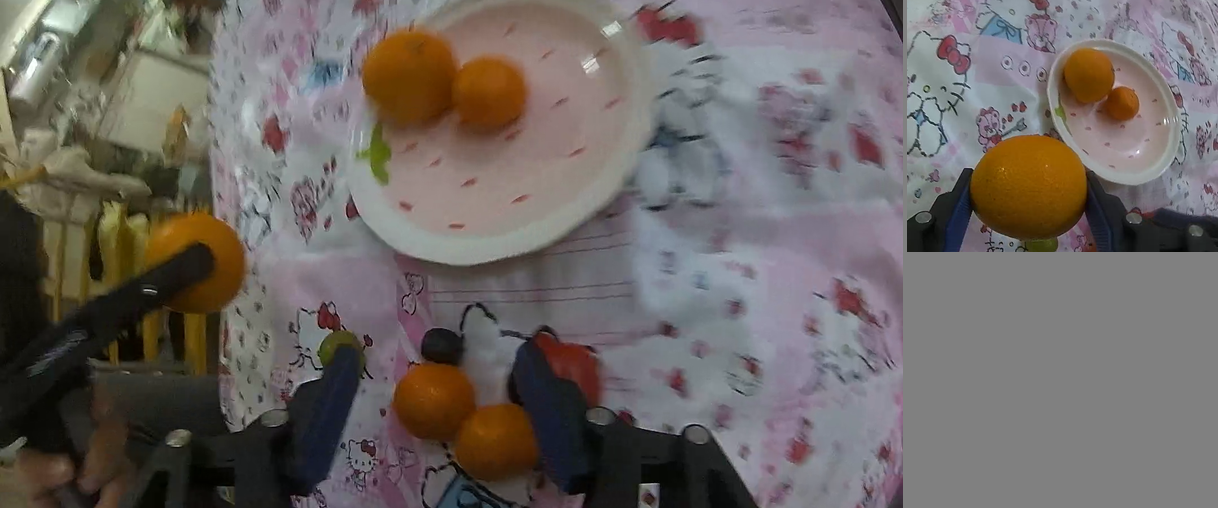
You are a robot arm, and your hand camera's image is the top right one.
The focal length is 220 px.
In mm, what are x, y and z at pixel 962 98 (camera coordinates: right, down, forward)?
(-98, -28, 204)

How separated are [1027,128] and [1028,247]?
12.1cm

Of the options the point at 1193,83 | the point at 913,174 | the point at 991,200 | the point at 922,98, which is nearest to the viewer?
the point at 991,200

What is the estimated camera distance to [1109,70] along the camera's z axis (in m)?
0.247

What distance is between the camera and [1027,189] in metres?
0.089

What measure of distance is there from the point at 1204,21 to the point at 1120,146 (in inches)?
18.07

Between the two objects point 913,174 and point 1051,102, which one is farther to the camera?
point 1051,102

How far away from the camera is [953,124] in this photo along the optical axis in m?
0.196

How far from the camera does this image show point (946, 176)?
175 mm

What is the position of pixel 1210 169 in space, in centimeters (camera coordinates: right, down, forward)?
(27.1, 7.8, 33.3)

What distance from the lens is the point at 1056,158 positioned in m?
0.101

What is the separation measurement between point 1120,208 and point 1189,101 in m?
0.331

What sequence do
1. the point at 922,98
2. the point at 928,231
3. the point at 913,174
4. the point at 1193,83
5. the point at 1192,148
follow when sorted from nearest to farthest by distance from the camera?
the point at 928,231 → the point at 913,174 → the point at 922,98 → the point at 1192,148 → the point at 1193,83

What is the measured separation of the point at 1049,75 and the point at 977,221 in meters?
0.177

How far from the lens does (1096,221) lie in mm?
91

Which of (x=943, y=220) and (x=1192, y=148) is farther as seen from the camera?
(x=1192, y=148)

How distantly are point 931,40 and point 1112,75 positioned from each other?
8.19 inches

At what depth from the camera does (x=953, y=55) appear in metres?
0.205

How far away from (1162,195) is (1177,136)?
82 mm

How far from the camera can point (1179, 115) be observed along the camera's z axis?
298 mm

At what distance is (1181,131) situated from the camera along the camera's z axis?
289 millimetres

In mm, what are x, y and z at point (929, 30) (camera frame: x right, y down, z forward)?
(-144, -107, 198)

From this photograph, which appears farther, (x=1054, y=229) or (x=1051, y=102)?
(x=1051, y=102)
